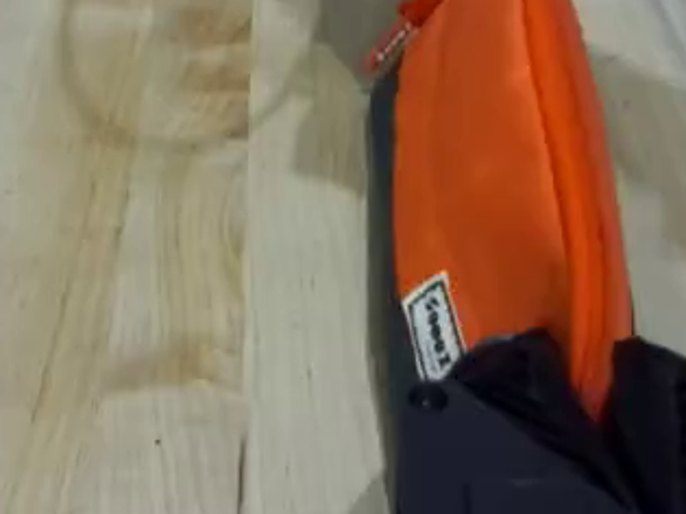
The bag near (508, 175) lies at roughly 22.2 centimetres from the camera.
A string stretched from pixel (478, 7) to pixel (136, 386) would measure 17.0 centimetres.
Of pixel (264, 177) and pixel (151, 454), the shallower in depth is pixel (151, 454).
The estimated depth of pixel (323, 473) from the camera is 25.2 centimetres.
